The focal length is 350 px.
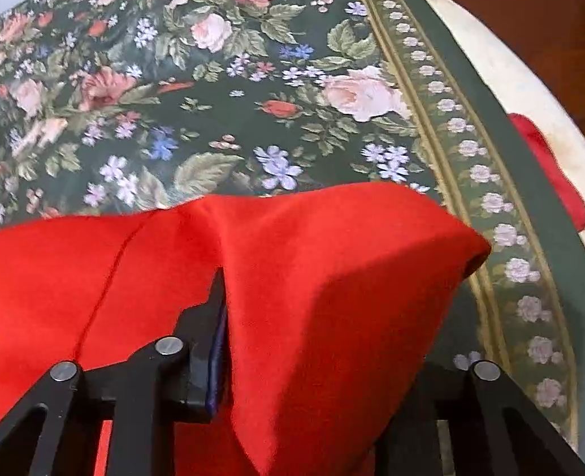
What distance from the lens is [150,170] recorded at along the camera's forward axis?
170 mm

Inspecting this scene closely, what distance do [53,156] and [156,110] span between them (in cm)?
7.4

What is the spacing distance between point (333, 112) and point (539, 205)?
0.429 ft

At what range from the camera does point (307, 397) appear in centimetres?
6.9

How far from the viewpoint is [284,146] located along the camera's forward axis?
0.18 meters

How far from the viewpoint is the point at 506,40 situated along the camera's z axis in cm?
80.5

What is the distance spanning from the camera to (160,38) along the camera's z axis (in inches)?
9.75

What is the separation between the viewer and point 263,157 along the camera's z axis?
176 mm

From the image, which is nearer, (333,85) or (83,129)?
(83,129)

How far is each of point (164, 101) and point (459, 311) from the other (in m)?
0.21

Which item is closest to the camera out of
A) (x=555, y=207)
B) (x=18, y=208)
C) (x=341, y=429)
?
(x=341, y=429)

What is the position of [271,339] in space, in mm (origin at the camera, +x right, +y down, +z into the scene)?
(-5, 24, 79)

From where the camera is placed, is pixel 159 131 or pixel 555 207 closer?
pixel 555 207

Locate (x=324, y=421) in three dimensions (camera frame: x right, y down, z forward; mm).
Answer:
(7, 40, 67)

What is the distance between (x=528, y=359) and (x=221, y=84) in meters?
0.25

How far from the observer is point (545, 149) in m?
0.18

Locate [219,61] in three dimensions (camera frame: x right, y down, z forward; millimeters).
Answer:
(-58, -140, 248)

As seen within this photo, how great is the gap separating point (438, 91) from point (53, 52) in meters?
0.45

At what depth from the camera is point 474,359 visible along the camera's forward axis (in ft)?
0.39

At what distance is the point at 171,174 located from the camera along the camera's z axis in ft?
0.56

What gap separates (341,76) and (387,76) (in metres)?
0.03

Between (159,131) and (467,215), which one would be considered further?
(159,131)

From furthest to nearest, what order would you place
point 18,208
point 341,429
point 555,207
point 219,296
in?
point 18,208, point 555,207, point 219,296, point 341,429
